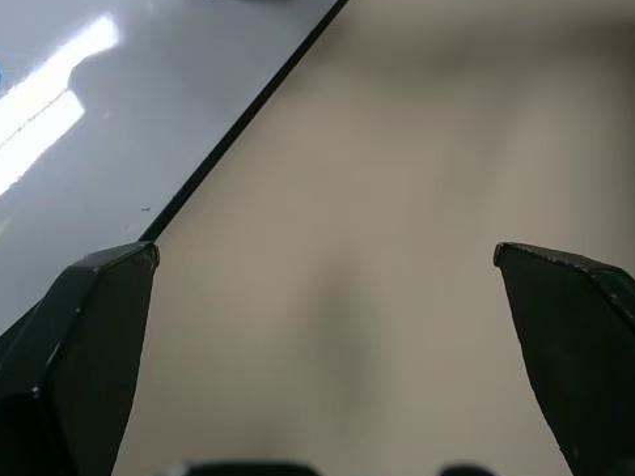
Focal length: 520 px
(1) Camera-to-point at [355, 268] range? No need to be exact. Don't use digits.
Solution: One hundred ninety-three millimetres
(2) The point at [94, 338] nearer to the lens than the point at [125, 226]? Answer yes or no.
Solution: Yes
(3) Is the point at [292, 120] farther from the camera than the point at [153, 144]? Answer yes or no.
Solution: Yes
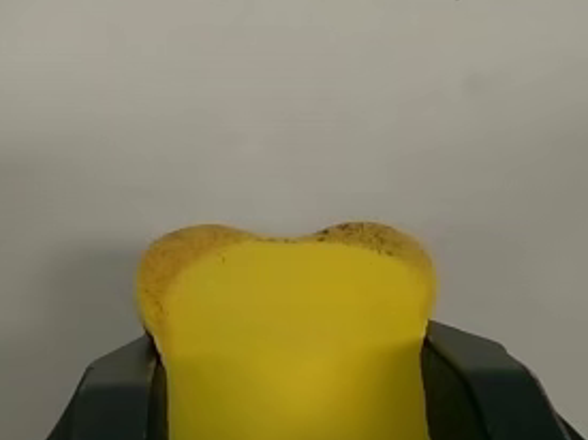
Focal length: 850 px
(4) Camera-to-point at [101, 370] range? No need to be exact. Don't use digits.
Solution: Eighty-five millimetres
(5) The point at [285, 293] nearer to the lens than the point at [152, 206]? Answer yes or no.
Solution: Yes
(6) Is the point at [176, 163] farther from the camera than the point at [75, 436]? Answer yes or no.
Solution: Yes
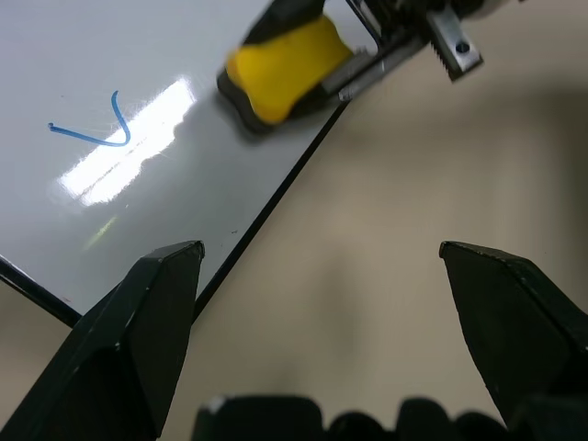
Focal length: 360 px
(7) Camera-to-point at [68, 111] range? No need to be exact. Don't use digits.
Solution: One hundred forty-three millimetres
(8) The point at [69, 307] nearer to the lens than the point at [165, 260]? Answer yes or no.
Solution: No
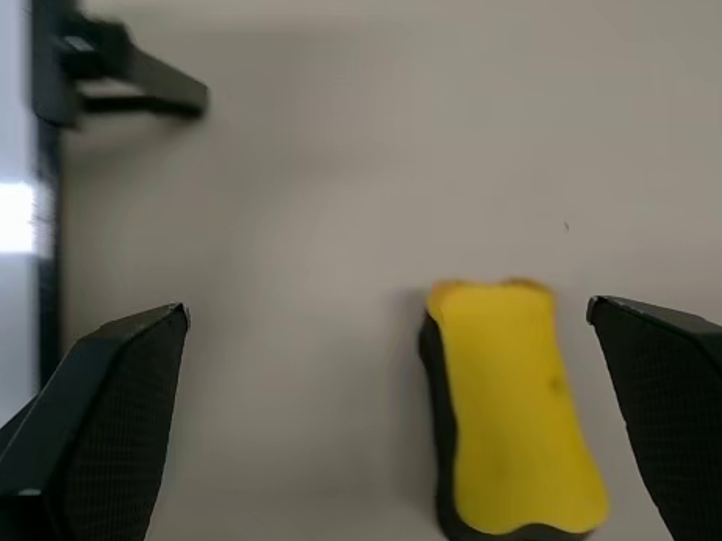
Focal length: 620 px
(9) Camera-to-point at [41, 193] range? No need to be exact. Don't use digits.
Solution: One hundred thirty-four millimetres
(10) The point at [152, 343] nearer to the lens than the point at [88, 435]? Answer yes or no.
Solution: No
